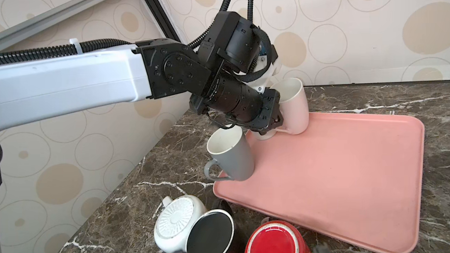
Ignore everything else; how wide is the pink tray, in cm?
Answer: Approx. 30.5 centimeters
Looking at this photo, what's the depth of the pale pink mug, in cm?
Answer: Approx. 46.9 centimeters
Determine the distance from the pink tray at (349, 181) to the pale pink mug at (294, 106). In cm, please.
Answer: Approx. 16.8 centimeters
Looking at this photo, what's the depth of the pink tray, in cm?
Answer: Approx. 41.6 centimeters
